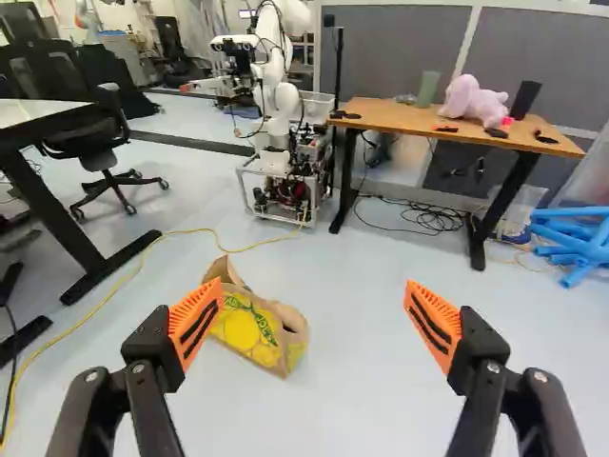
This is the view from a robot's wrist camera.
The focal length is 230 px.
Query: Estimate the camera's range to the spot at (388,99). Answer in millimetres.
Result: 1454 millimetres
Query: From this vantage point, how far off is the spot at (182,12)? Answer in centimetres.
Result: 517.1 centimetres
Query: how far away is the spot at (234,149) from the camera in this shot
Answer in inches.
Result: 104.6 inches
